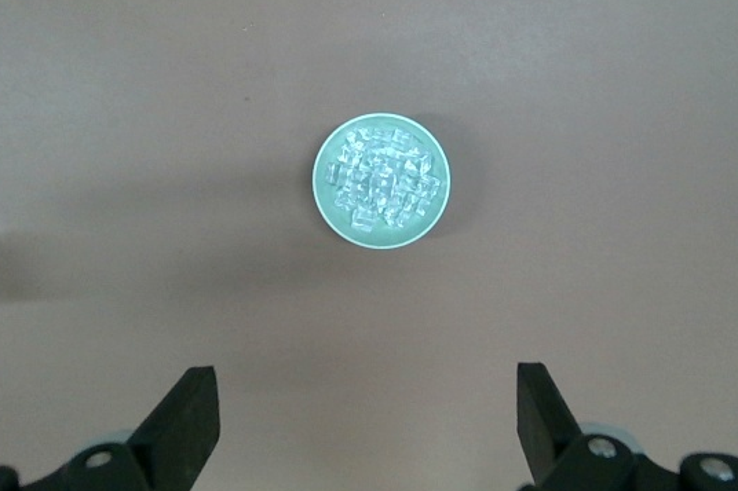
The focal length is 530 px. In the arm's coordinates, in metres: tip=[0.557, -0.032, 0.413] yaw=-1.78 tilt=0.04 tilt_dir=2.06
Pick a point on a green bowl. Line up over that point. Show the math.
Green bowl: pixel (382, 238)
Going straight down, the gripper lands at: (399, 187)
Error right in the picture ~ -0.017 m
Error up in the picture ~ -0.053 m
Picture right, in the arm's axes = (cos(yaw), sin(yaw)) = (cos(-1.78), sin(-1.78)) = (-0.208, -0.978)
Picture up, in the arm's axes = (-sin(yaw), cos(yaw)) = (0.978, -0.208)
Move = error right * picture right + error up * picture up = -0.017 * (-0.208, -0.978) + (-0.053) * (0.978, -0.208) = (-0.048, 0.028) m
Goal = tip + move = (0.557, -0.032) + (-0.048, 0.028) = (0.509, -0.004) m
Length of the move = sqrt((-0.048)**2 + 0.028**2) = 0.056 m
Lined up before the move (within 0.02 m)? 0.056 >= 0.02, so no
